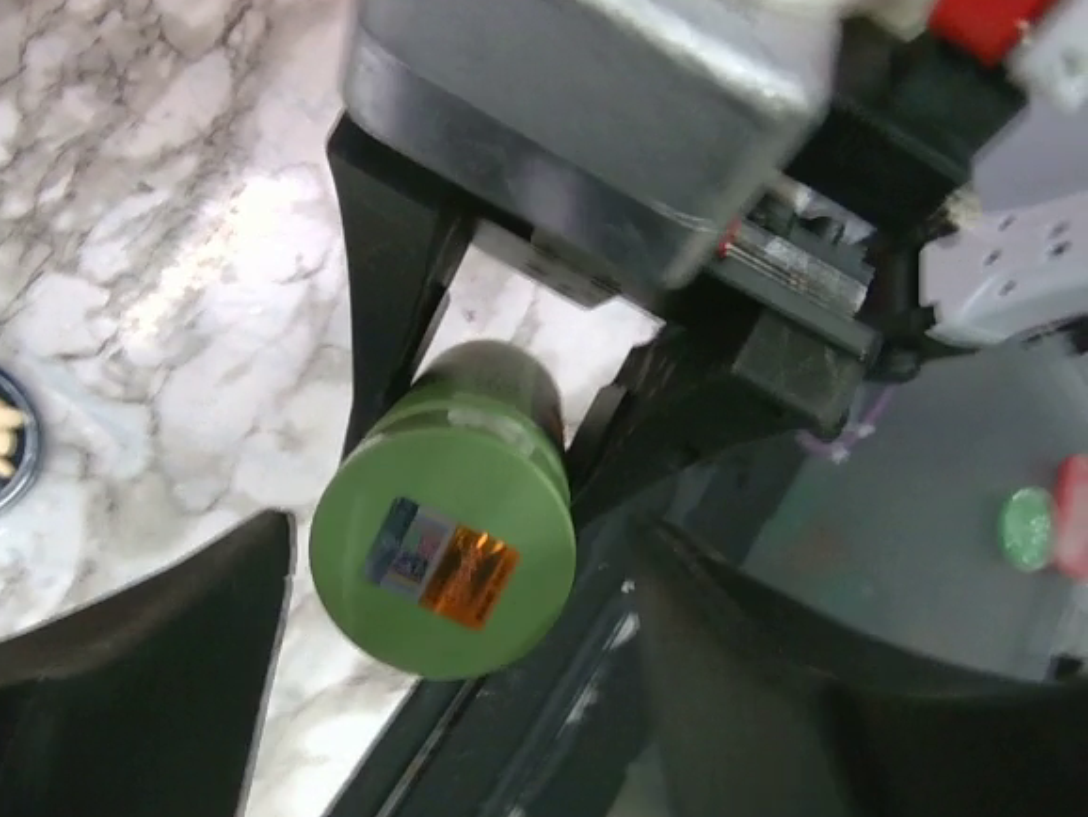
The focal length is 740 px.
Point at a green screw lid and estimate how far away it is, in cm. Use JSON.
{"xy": [1026, 516], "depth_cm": 67.1}
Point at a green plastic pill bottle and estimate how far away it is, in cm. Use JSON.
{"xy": [441, 531], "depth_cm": 13.3}
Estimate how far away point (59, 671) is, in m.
0.073
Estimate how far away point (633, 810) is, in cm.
46.7
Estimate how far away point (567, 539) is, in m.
0.132
